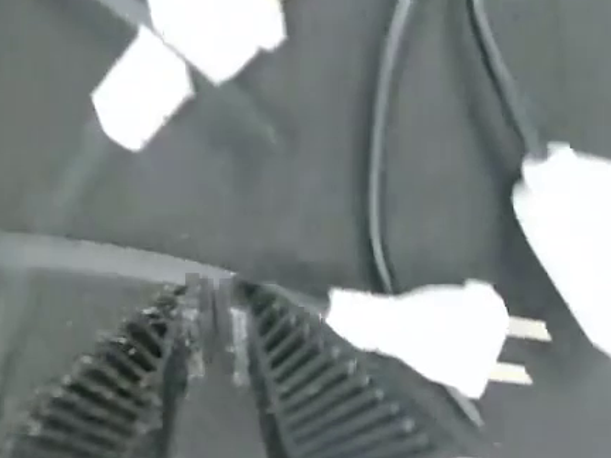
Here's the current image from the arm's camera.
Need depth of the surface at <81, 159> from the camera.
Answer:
roughly 13.4 centimetres
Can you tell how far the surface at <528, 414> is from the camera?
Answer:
roughly 17.9 centimetres
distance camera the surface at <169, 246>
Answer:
roughly 14.4 centimetres
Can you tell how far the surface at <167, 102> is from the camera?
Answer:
roughly 13.2 centimetres
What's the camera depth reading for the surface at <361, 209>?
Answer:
roughly 15.0 centimetres
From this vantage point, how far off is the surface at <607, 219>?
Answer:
roughly 14.0 centimetres
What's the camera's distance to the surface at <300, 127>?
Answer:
roughly 14.0 centimetres
